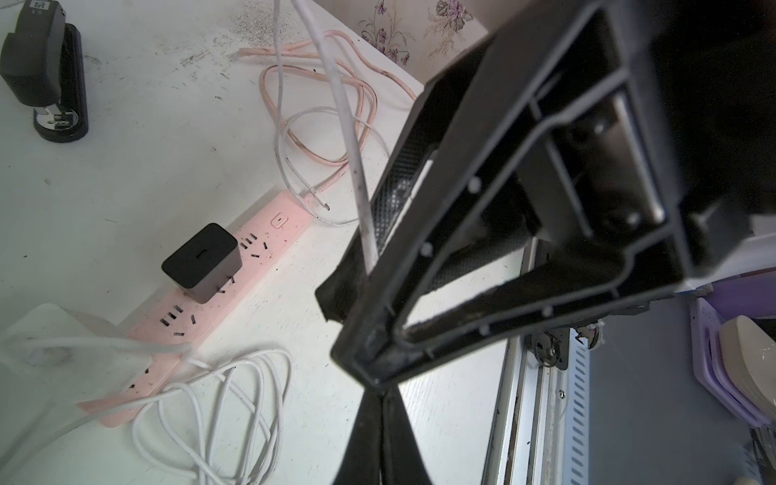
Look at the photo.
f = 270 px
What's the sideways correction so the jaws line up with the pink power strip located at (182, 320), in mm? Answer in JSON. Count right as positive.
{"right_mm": -169}

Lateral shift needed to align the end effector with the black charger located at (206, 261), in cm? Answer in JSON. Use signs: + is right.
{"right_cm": -13.4}

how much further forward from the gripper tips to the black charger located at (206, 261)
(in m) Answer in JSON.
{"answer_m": 0.114}

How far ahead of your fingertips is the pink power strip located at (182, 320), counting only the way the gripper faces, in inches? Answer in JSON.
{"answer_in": 4.4}

